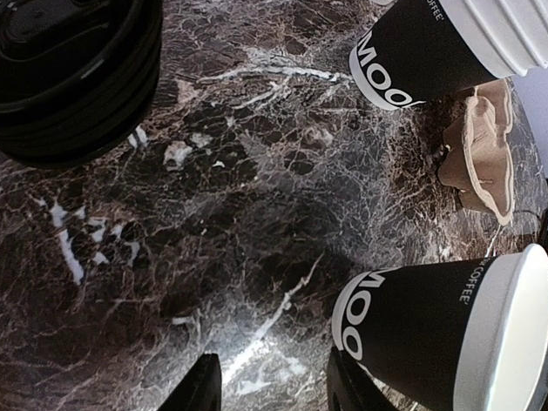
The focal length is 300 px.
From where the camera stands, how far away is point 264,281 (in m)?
0.15

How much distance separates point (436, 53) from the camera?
138 millimetres

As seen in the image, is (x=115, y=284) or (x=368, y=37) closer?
(x=115, y=284)

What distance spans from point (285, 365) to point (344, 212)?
0.323 ft

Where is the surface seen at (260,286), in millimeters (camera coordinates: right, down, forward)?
(-7, 42, 154)

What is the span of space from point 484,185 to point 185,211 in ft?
0.88

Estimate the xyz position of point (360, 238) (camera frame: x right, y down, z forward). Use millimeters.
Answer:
(56, 21, 187)

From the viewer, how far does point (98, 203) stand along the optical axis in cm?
12.4

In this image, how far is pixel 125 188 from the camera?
5.14 inches

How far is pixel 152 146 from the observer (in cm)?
13.8

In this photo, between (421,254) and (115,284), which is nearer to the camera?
(115,284)

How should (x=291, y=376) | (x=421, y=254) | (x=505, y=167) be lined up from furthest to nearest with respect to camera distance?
(x=505, y=167) > (x=421, y=254) > (x=291, y=376)

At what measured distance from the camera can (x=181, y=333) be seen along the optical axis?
0.13 m

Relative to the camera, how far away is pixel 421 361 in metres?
0.10

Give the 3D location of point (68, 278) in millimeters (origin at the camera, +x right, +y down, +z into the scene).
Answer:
(-95, 34, 113)

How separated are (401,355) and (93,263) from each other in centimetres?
14.4

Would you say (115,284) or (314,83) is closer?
(115,284)

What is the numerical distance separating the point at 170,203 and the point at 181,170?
0.69 inches

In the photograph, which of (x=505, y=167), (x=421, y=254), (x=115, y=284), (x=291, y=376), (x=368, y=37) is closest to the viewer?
(x=115, y=284)

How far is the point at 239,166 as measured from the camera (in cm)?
15.7

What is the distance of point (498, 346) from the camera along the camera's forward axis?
0.07m

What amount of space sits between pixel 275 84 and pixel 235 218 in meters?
0.09

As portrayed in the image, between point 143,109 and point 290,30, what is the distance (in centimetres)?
12.8
